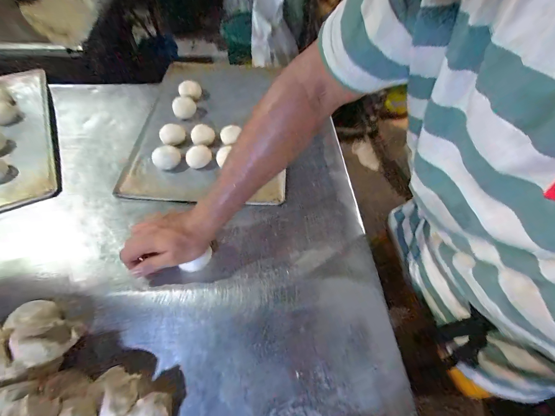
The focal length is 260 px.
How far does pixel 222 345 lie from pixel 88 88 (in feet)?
2.353

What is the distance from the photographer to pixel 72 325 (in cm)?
33.5

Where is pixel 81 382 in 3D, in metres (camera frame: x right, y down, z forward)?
(-0.231, 0.206, 0.303)

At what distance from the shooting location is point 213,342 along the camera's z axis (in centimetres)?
35.1

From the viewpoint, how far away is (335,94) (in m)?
0.307

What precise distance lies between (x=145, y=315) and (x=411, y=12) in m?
0.456

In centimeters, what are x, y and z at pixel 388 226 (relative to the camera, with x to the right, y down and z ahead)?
(26.1, 4.4, 60.3)

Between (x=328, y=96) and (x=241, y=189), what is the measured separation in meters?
0.172

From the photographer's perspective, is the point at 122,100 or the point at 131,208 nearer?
the point at 131,208

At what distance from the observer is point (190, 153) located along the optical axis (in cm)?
52.7

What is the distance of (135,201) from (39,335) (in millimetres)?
241

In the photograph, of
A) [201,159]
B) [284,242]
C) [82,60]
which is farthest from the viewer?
[82,60]

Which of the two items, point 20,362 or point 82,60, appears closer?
point 20,362

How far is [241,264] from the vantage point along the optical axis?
16.40 inches

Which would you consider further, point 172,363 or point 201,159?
point 201,159

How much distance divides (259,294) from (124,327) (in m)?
0.191

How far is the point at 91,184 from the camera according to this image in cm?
48.5

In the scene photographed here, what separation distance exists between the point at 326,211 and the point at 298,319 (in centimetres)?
19.8

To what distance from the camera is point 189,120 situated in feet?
1.990

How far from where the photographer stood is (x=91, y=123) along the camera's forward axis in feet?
1.921

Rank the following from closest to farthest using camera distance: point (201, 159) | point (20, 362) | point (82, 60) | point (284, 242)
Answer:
1. point (20, 362)
2. point (284, 242)
3. point (201, 159)
4. point (82, 60)

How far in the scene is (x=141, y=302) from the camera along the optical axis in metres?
0.379

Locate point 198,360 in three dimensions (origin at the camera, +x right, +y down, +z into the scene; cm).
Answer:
(-10.5, 20.2, 34.0)
